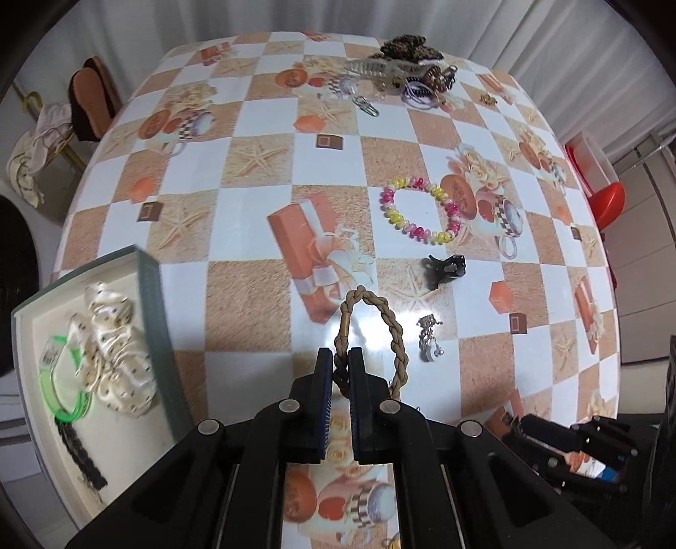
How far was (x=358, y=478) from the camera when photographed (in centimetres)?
15.5

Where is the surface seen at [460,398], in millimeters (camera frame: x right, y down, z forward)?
(96, 89, 180)

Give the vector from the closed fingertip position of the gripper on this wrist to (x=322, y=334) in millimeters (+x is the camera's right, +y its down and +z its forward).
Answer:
(-13, -3, 48)

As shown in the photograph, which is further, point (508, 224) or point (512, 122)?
point (512, 122)

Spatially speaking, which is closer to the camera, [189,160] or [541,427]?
[541,427]

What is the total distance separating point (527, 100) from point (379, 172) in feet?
1.496

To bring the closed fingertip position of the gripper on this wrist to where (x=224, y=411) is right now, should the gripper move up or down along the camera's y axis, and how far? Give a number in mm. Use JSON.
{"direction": "down", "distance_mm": 51}

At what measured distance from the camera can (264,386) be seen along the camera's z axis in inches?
6.46

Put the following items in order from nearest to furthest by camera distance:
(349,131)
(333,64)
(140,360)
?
(140,360), (349,131), (333,64)

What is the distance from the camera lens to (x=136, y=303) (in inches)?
6.08

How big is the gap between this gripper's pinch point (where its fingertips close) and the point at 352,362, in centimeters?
2.1

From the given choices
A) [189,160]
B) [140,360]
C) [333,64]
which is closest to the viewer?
[140,360]

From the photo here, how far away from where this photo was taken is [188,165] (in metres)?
0.194

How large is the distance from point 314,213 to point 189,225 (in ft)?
0.341

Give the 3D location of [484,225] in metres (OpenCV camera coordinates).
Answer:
(0.141, -0.061, 0.223)

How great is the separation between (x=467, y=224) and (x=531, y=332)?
0.411ft

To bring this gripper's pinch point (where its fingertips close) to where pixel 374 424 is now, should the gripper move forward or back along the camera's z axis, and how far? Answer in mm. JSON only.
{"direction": "back", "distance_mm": 59}

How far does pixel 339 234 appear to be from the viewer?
19.8cm

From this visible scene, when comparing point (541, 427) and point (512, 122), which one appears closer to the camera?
point (541, 427)

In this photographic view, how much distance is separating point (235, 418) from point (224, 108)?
0.302 m

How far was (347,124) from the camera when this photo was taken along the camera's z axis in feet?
0.755

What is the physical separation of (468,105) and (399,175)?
0.725ft

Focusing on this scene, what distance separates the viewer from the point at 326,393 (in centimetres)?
8.7

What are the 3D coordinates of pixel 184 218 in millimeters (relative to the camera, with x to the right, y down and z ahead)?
(-129, -58, 183)

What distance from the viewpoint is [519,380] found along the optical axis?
0.625ft

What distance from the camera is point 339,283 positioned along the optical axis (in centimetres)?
18.9

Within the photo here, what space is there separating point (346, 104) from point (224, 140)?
139 mm
